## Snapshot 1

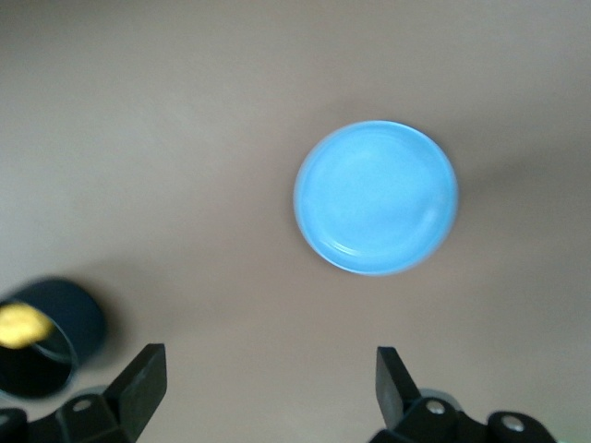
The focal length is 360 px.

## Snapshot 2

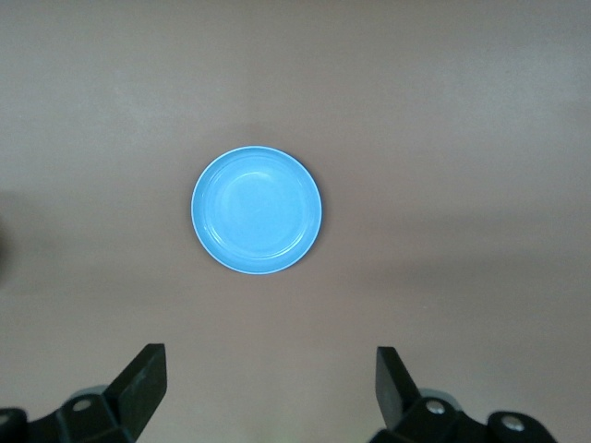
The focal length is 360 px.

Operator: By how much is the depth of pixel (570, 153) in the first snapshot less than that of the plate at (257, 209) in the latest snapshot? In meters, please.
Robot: 0.129 metres
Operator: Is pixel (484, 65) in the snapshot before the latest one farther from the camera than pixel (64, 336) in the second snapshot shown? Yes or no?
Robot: No
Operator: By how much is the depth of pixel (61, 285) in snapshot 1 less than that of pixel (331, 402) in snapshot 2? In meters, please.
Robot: 0.095 metres
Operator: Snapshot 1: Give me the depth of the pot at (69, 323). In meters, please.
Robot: ~0.497 metres
